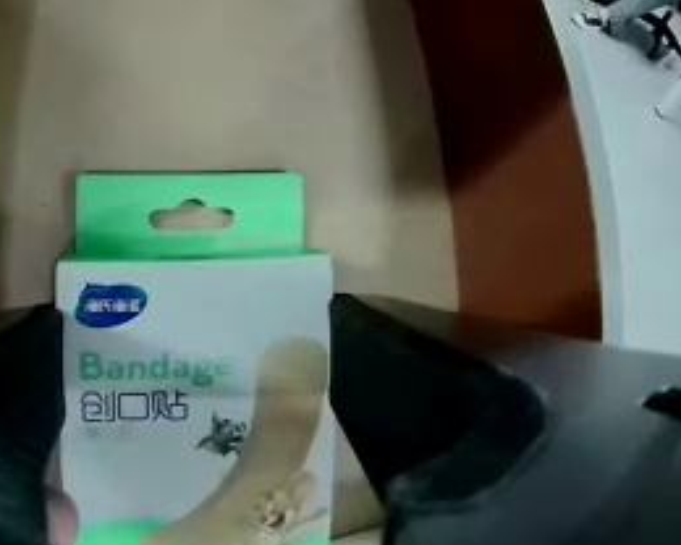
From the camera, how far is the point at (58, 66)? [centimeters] 9.0 cm
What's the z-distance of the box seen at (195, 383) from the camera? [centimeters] 9.4 cm
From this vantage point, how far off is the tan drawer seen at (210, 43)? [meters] 0.112 m
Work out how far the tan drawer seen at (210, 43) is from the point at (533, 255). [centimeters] 12.3 cm
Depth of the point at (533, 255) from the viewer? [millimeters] 129 mm
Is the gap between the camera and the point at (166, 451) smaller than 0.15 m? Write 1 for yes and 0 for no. 1
